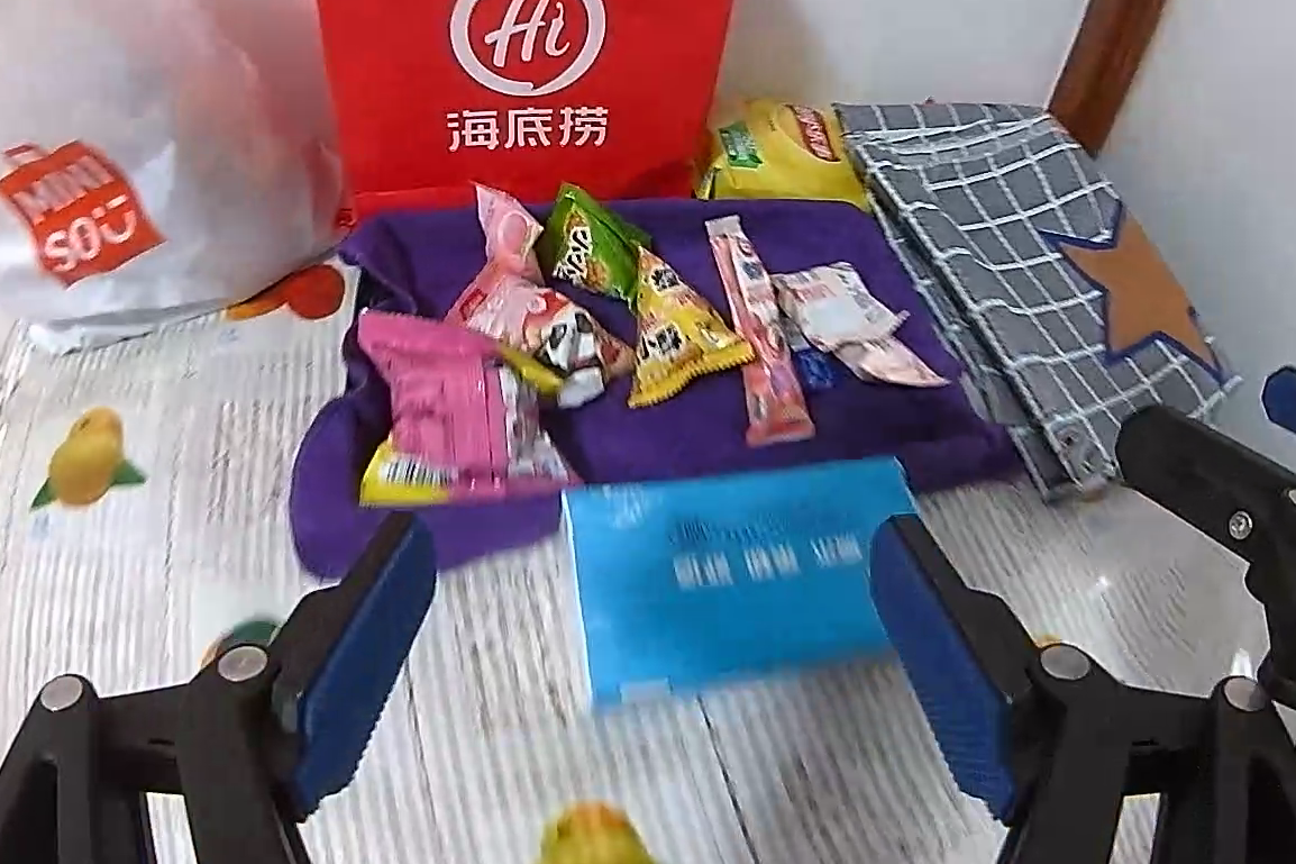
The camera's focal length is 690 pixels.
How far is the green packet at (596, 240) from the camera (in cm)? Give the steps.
Actual size ≈ 4.8 cm
Edges: (581, 287), (607, 208)
Size in the image = √((607 - 581)² + (287 - 208)²) = 83 px
Depth = focal length · actual size / size in the image = 690 · 4.8 / 83 = 39.9 cm
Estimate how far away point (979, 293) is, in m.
0.40
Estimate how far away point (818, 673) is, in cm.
28.6
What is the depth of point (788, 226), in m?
0.46
